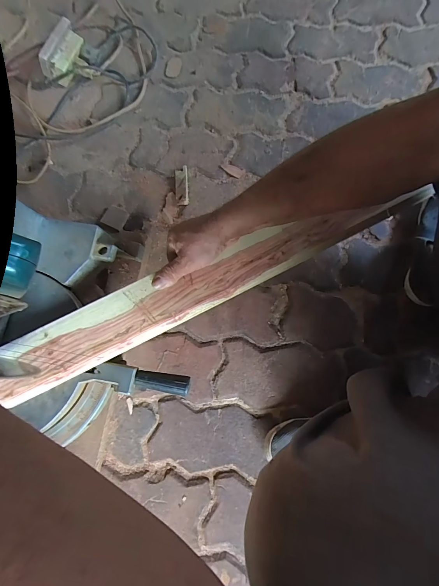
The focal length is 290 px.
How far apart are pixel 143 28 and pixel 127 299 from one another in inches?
27.65

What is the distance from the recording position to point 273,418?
52.1 centimetres

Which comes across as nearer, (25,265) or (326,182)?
(25,265)

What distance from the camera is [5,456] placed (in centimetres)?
12.7

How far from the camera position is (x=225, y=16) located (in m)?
0.717

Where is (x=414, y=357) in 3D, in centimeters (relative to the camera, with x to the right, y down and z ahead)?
(35.8, 11.8, 54.1)

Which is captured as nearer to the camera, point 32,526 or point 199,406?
point 32,526

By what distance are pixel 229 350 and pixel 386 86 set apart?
0.699 metres

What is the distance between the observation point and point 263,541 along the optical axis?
0.153 metres

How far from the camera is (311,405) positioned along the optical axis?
20.46 inches

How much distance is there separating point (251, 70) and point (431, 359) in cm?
72.4

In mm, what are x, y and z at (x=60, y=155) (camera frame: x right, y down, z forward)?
(-346, -298, 639)

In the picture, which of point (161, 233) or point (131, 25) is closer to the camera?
point (161, 233)

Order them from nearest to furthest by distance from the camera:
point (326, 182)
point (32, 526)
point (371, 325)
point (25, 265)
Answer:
point (32, 526), point (25, 265), point (326, 182), point (371, 325)

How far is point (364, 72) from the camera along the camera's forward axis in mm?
694

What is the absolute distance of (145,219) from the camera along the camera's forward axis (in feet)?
1.997

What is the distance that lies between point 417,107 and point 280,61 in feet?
1.913

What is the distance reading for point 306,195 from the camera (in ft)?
1.052

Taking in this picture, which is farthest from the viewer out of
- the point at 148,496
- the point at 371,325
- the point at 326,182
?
the point at 371,325

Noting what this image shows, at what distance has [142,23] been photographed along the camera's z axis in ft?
2.333

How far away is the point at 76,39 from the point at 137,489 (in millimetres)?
912

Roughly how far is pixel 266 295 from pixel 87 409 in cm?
36.1

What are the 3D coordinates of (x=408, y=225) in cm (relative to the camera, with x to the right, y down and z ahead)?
(39.1, -14.0, 60.8)
